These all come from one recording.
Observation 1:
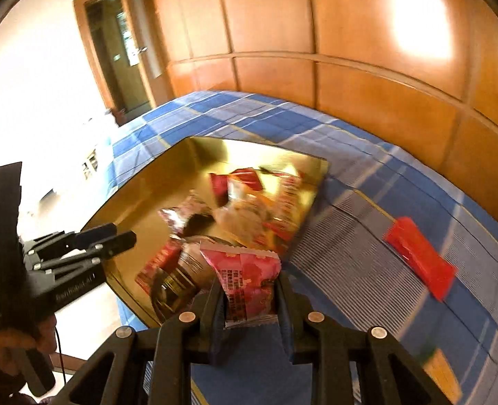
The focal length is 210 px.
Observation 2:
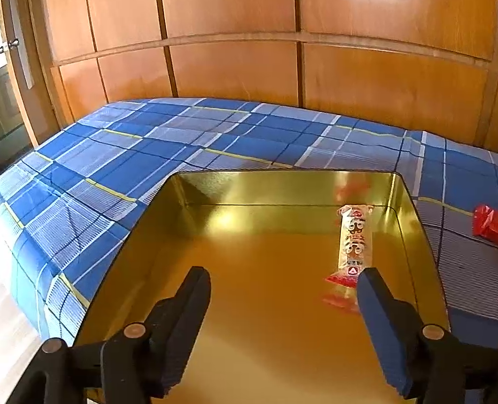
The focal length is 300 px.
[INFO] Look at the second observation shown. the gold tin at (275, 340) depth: 24 centimeters
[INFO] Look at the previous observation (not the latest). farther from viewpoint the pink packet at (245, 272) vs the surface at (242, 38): the surface at (242, 38)
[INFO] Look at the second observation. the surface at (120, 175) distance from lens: 49 centimeters
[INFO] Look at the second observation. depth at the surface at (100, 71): 92 centimeters
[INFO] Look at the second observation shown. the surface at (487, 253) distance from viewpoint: 26 centimeters
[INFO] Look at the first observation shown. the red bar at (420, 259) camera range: 19 centimeters
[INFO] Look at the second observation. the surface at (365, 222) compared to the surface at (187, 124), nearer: the surface at (365, 222)
